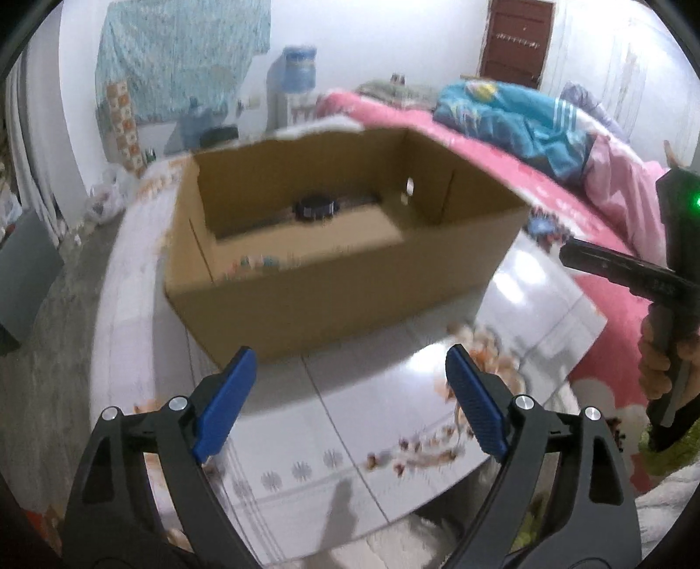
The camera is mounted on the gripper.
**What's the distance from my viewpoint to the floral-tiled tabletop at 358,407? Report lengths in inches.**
Somewhere near 7.7 in.

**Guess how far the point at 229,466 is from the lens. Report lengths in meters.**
It's roughly 0.150 m from the lens.

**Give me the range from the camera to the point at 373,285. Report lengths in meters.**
Close to 0.182 m.

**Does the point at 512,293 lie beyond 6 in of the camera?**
yes

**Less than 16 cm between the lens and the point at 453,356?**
yes

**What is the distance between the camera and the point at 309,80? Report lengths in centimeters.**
Estimated at 156.1 cm.

